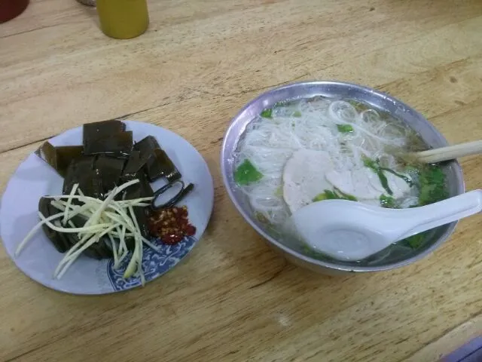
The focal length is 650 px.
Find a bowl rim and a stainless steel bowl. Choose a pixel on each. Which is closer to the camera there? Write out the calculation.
Bowl rim: at (310, 259), depth ≈ 41.5 cm
Stainless steel bowl: at (354, 95), depth ≈ 52.3 cm
Comparison: 41.5 < 52.3
Closer: bowl rim
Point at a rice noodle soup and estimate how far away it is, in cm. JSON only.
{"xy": [332, 164], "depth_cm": 49.7}
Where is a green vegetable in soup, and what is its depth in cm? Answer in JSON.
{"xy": [334, 195], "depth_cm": 47.5}
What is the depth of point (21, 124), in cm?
58.7
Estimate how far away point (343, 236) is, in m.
0.45
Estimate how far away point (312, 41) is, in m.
0.69
